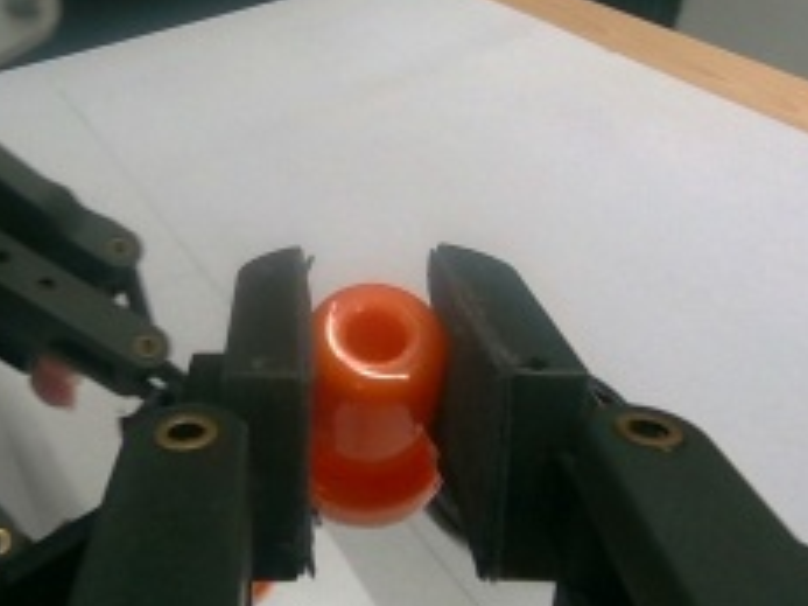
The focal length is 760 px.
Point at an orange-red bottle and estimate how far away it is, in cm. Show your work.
Location: (379, 331)
Edges: (375, 524), (382, 286)
Size in the image = √((382 − 375)² + (524 − 286)²) = 238 px
Actual size ≈ 3.0 cm
Distance = focal length × actual size ÷ size in the image = 760 × 3.0 ÷ 238 = 9.6 cm
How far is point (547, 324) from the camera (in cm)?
8.4
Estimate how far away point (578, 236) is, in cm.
32.2
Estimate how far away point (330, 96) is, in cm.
42.9
